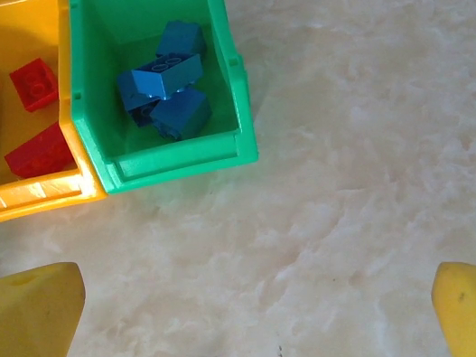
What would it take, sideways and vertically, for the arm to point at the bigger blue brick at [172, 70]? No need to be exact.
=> left: 64 mm, up: 6 mm
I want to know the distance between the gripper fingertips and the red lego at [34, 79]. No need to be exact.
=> 326 mm
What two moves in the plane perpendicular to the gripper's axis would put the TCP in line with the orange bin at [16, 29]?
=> left: 216 mm, up: 30 mm
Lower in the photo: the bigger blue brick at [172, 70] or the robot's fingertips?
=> the robot's fingertips
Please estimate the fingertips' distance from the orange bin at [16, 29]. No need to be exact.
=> 343 mm
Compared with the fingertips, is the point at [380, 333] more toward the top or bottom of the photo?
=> bottom
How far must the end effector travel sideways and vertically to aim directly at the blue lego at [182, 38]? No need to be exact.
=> left: 66 mm, up: 21 mm
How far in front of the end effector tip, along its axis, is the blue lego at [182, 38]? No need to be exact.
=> 261 mm
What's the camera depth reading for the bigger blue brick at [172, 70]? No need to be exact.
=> 273 mm
